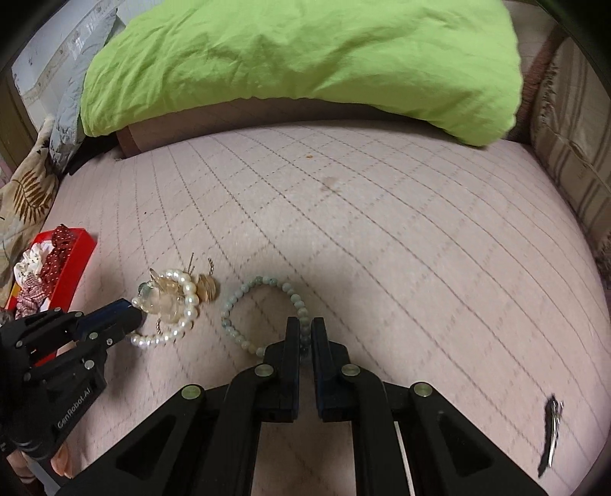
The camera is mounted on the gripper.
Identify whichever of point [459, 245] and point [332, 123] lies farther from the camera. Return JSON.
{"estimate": "point [332, 123]"}

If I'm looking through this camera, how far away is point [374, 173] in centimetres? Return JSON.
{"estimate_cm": 20.0}

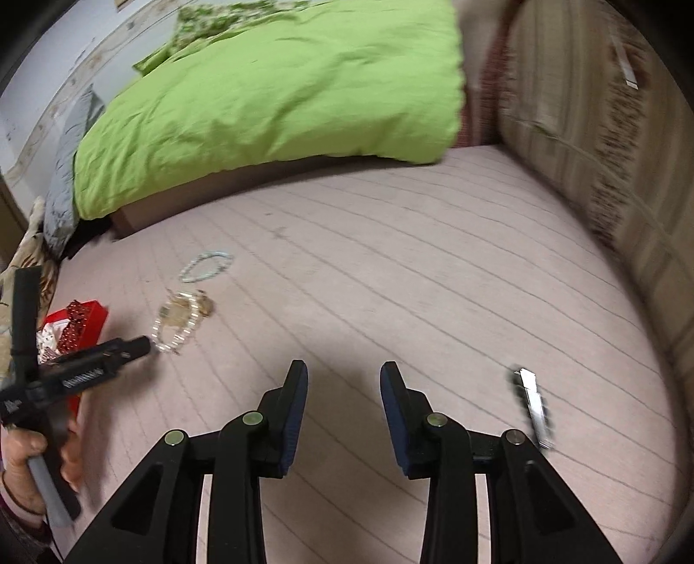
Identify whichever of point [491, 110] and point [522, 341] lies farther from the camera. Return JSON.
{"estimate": "point [491, 110]"}

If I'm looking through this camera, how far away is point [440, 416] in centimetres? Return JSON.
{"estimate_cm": 8.1}

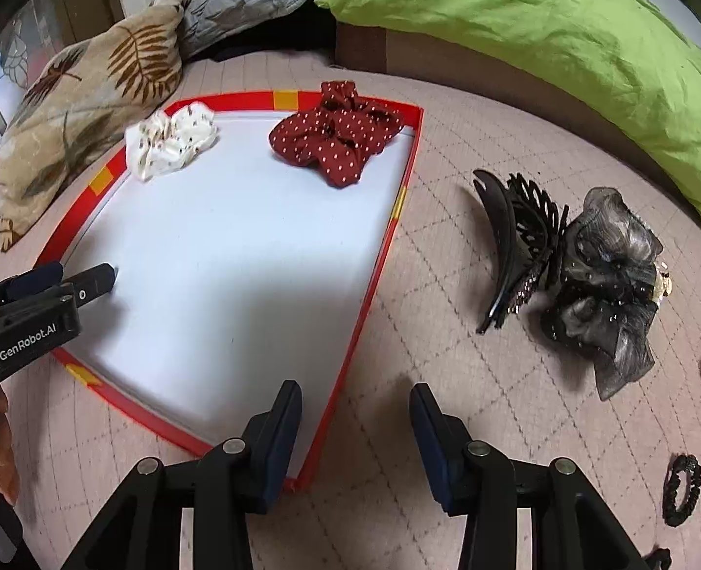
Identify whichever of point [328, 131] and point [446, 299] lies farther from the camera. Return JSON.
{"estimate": "point [328, 131]"}

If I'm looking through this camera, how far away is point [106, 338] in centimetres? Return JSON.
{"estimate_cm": 13.5}

